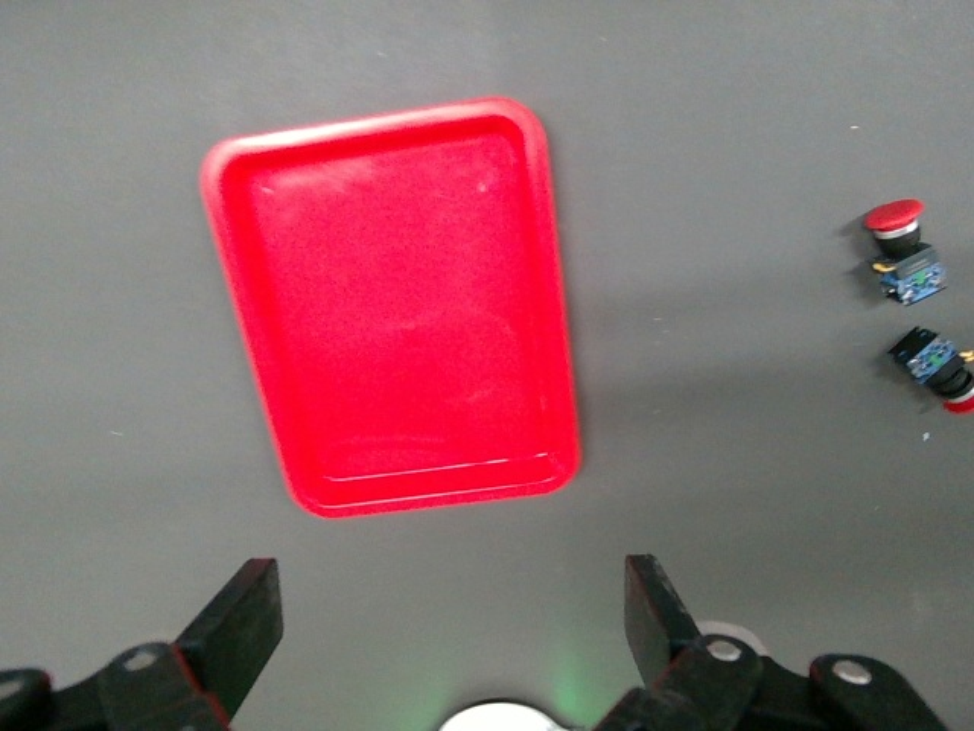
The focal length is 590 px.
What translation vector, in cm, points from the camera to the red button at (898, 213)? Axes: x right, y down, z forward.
(31.6, -12.3, 45.4)
